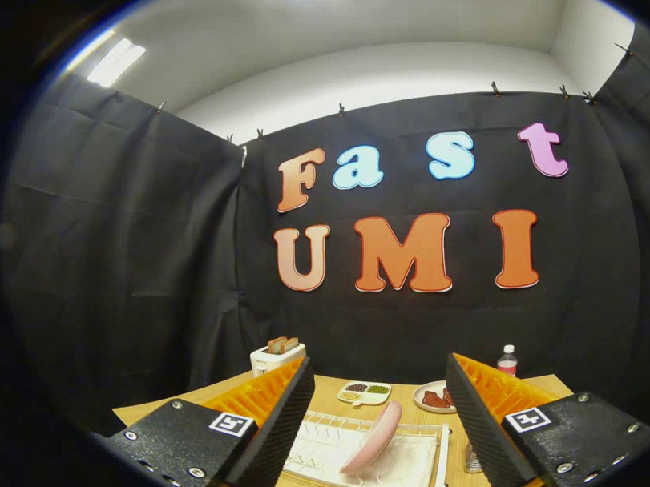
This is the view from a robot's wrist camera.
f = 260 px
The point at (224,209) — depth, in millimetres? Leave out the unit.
1239
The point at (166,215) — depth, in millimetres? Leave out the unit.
973
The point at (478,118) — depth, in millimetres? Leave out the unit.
850
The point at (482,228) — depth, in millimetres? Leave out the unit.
745
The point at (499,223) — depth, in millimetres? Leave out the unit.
719
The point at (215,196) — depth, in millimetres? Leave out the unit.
1206
